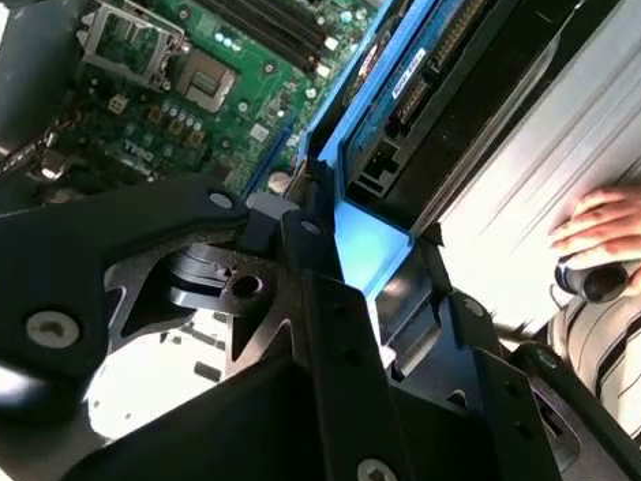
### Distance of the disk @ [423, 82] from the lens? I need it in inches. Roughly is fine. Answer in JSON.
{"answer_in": 5}

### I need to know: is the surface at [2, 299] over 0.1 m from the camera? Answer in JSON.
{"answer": false}

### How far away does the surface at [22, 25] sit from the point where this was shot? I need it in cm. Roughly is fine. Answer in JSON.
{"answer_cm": 31}

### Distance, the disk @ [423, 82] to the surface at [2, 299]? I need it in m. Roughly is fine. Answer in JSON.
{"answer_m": 0.11}

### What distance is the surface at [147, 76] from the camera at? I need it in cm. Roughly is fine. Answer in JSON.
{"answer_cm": 43}

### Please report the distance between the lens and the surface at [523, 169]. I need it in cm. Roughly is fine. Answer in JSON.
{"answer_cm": 49}

